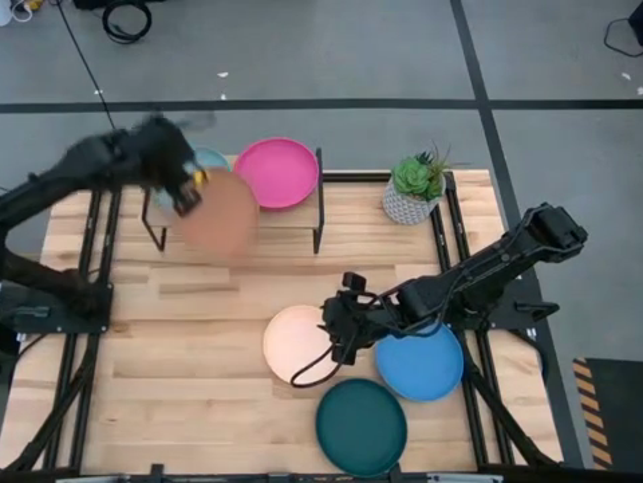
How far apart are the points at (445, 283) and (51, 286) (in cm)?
73.6
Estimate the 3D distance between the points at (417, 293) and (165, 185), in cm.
49.1
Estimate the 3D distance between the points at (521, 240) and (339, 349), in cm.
36.6
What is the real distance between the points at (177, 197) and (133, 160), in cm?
14.5
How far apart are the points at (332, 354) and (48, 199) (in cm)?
56.5
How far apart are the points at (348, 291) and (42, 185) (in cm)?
58.0
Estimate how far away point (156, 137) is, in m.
0.684
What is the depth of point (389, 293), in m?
0.741
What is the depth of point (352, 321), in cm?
72.1
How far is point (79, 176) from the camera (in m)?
0.645
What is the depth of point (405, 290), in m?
0.725
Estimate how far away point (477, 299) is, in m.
0.892
